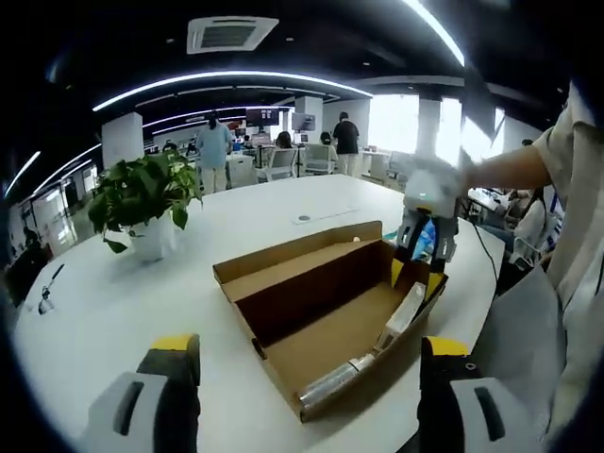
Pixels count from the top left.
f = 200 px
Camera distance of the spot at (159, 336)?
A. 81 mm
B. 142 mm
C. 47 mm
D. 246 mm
D
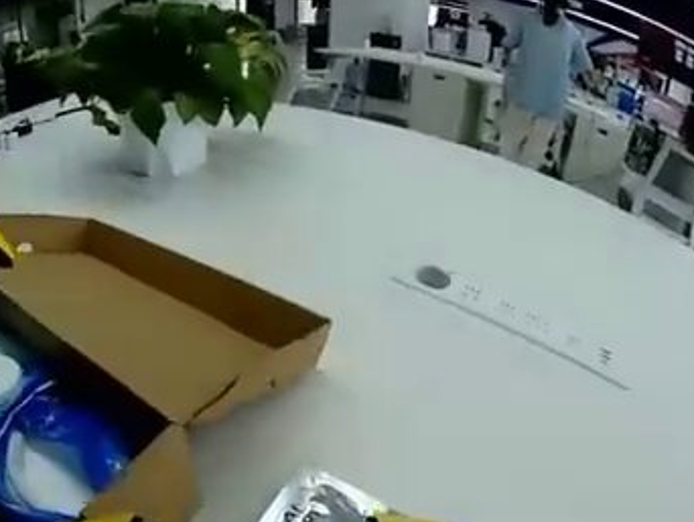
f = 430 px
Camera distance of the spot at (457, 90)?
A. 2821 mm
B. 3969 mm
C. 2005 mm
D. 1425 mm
A
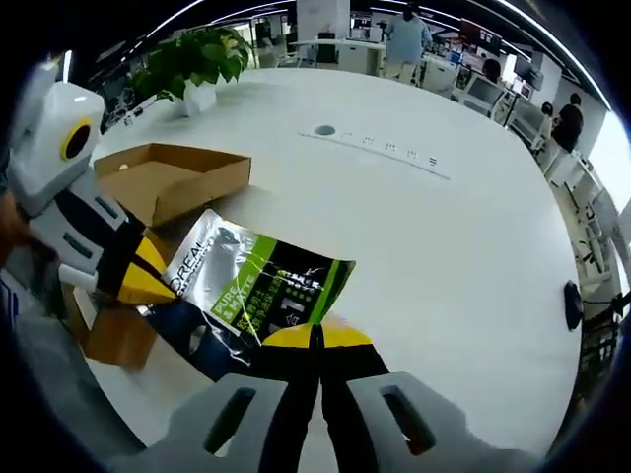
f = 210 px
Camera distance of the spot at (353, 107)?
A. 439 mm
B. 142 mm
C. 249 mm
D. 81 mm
A
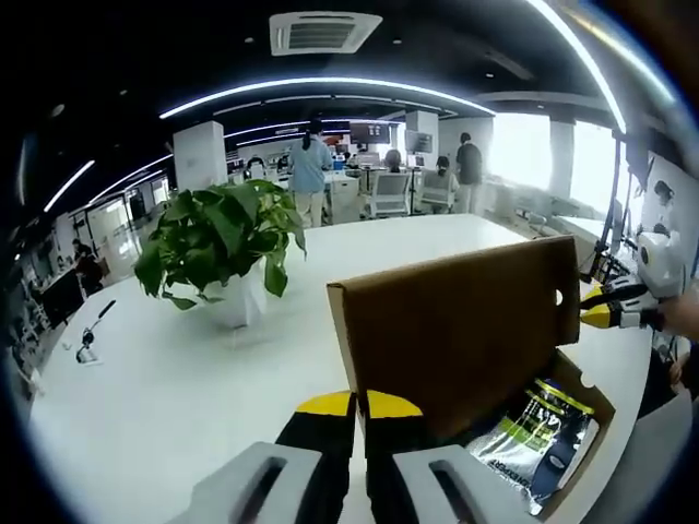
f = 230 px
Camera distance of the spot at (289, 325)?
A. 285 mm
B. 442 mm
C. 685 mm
B
